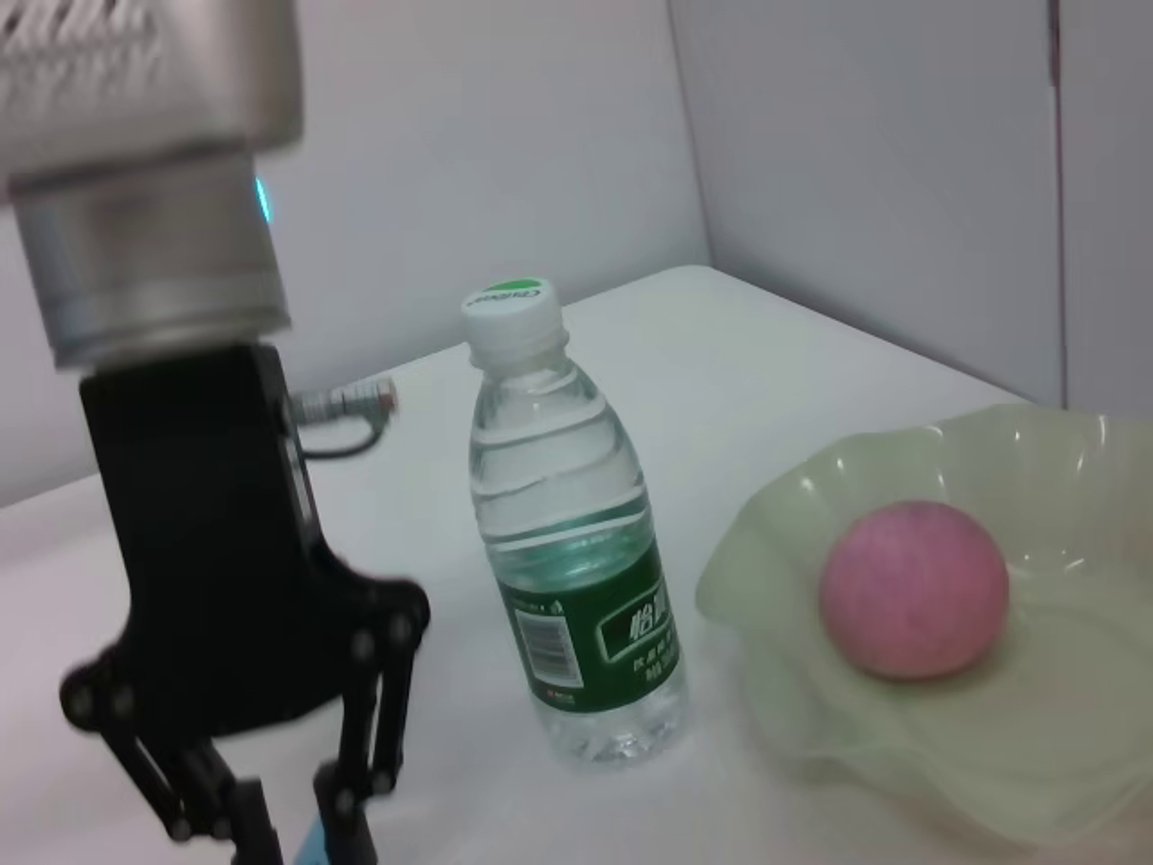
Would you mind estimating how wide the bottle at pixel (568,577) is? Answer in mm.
59 millimetres.

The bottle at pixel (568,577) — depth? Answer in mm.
365 millimetres.

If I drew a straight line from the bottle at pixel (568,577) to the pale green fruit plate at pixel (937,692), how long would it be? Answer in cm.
14.6 centimetres.

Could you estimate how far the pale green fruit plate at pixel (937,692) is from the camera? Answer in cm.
40.1 centimetres.

